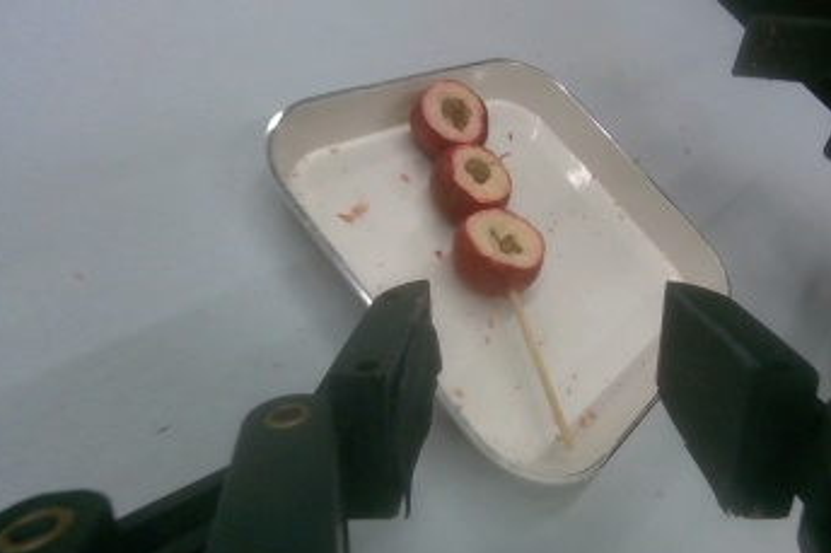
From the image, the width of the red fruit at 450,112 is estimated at 2.9cm.
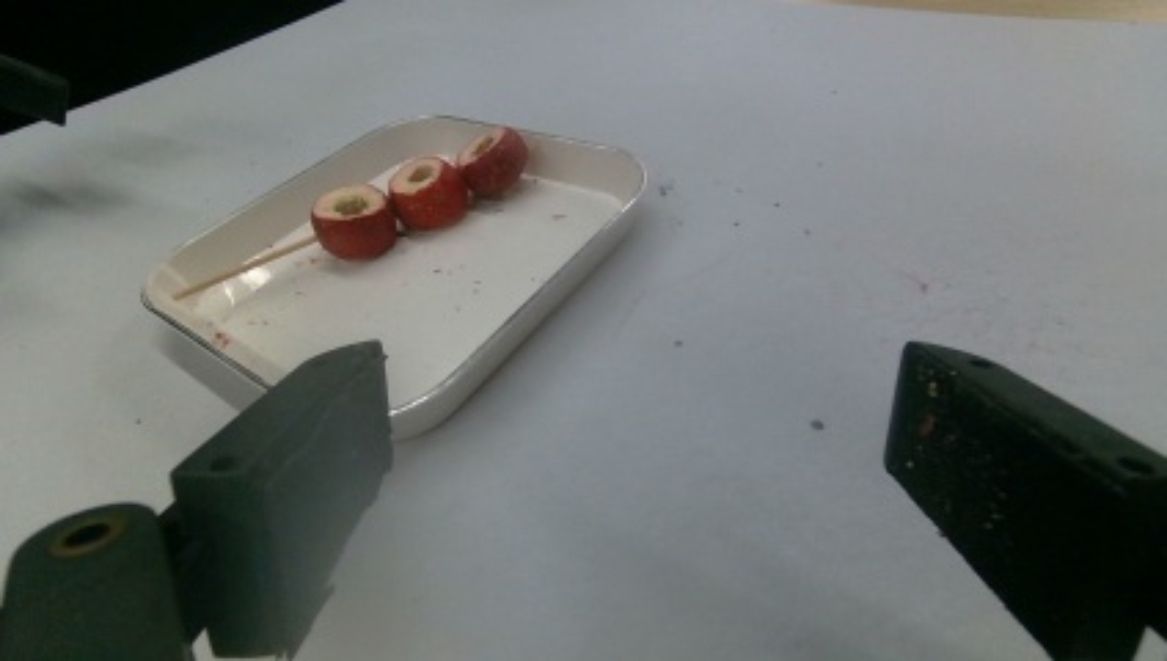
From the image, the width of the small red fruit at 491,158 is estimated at 2.8cm.
